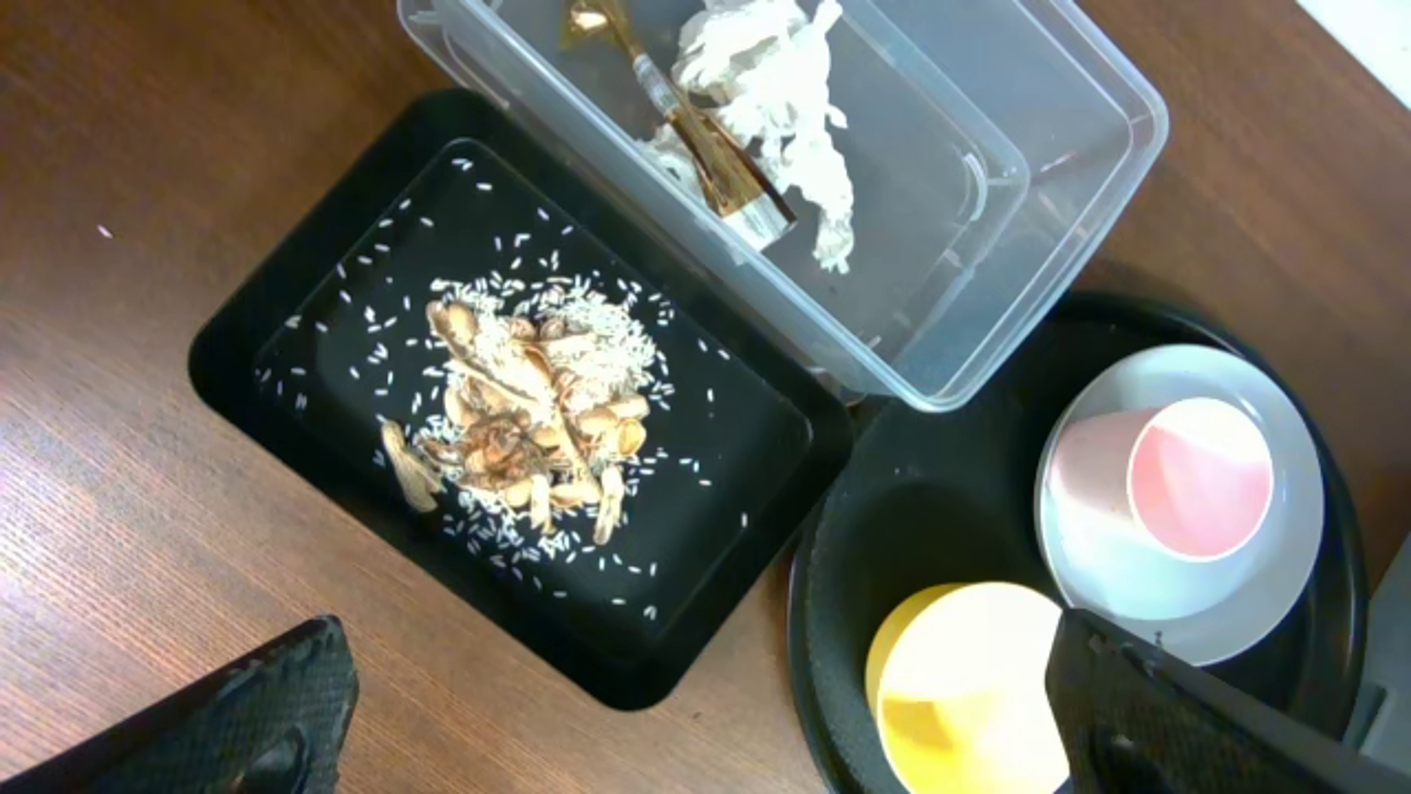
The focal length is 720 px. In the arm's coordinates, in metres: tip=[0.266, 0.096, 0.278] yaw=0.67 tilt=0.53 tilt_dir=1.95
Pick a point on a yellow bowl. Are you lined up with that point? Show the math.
Yellow bowl: pixel (957, 658)
Where the gripper would land: (616, 487)
Gap right in the image ≈ 0.194 m
Gap up in the image ≈ -0.098 m
Image right, in the arm's axes = (cos(yaw), sin(yaw)) = (cos(0.67), sin(0.67)) = (0.784, 0.621)
Image up, in the arm's axes = (-sin(yaw), cos(yaw)) = (-0.621, 0.784)
Move = gap right × image right + gap up × image up = 0.194 × (0.784, 0.621) + (-0.098) × (-0.621, 0.784) = (0.213, 0.044) m
New position = tip + move = (0.266, 0.096) + (0.213, 0.044) = (0.479, 0.140) m
Distance to move = √(0.213² + 0.044²) = 0.217 m
Lined up (within 0.02 m)? 0.217 ≥ 0.02, so no
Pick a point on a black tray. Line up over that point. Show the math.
Black tray: pixel (404, 228)
Where the gripper would land: (616, 487)
Gap right in the image ≈ -0.108 m
Gap up in the image ≈ 0.131 m
Image right, in the arm's axes = (cos(yaw), sin(yaw)) = (cos(0.67), sin(0.67)) = (0.784, 0.621)
Image up, in the arm's axes = (-sin(yaw), cos(yaw)) = (-0.621, 0.784)
Move = gap right × image right + gap up × image up = -0.108 × (0.784, 0.621) + 0.131 × (-0.621, 0.784) = (-0.166, 0.036) m
New position = tip + move = (0.266, 0.096) + (-0.166, 0.036) = (0.100, 0.132) m
Distance to move = √((-0.166)² + 0.036²) = 0.170 m
Lined up to begin with (within 0.02 m)? 0.170 ≥ 0.02, so no
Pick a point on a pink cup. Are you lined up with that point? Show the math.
Pink cup: pixel (1162, 470)
Where the gripper would land: (616, 487)
Gap right in the image ≈ 0.252 m
Gap up in the image ≈ 0.012 m
Image right, in the arm's axes = (cos(yaw), sin(yaw)) = (cos(0.67), sin(0.67)) = (0.784, 0.621)
Image up, in the arm's axes = (-sin(yaw), cos(yaw)) = (-0.621, 0.784)
Move = gap right × image right + gap up × image up = 0.252 × (0.784, 0.621) + 0.012 × (-0.621, 0.784) = (0.190, 0.166) m
New position = tip + move = (0.266, 0.096) + (0.190, 0.166) = (0.456, 0.262) m
Distance to move = √(0.190² + 0.166²) = 0.252 m
Lined up (within 0.02 m)? 0.252 ≥ 0.02, so no
